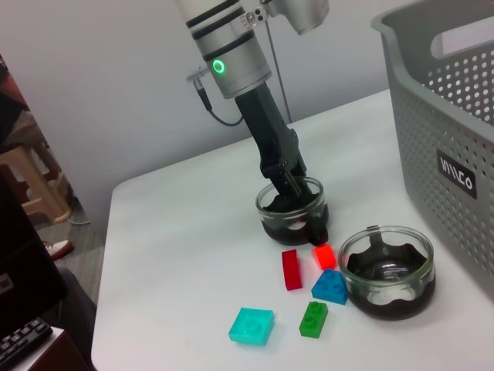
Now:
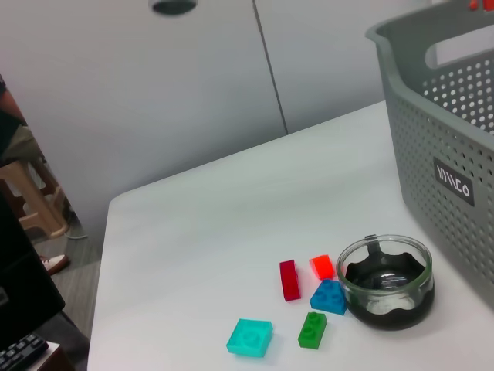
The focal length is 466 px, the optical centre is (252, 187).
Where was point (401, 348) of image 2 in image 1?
[401, 339]
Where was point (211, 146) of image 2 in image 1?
[214, 134]
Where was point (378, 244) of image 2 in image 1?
[380, 235]
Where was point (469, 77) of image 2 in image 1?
[475, 67]
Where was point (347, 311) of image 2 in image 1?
[348, 300]
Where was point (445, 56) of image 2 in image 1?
[451, 45]
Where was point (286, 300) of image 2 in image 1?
[288, 289]
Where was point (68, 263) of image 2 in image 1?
[71, 249]
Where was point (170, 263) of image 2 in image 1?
[173, 252]
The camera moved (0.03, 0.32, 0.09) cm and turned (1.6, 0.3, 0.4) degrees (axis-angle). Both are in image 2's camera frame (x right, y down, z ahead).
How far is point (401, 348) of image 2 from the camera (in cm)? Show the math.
In image 1: (401, 339)
Lens distortion: small
With the camera's turn undone = (401, 339) rotated by (-1.6, -0.3, -0.4) degrees = (401, 352)
Shift in y = 352 − 348 = 4 px, too small to triangulate
Depth ≈ 36.7 cm
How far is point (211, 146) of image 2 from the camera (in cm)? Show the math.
In image 1: (214, 134)
Lens distortion: small
With the camera's turn undone = (214, 134) rotated by (-1.6, -0.3, -0.4) degrees = (211, 147)
Shift in y = 147 − 146 = 1 px, too small to triangulate
Depth ≈ 80.6 cm
